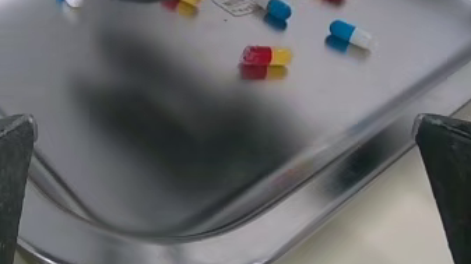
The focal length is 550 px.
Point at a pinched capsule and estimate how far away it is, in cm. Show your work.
Location: (255, 55)
Endpoints: (242, 56), (292, 56)
Size in pixels = 292 - 242 = 50 px
Real size ≈ 2.0 cm
Distance from the camera = focal length · real size / size in pixels = 550 · 2.0 / 50 = 22.0 cm
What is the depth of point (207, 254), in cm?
11.5
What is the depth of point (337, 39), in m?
0.24
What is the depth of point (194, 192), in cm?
15.8
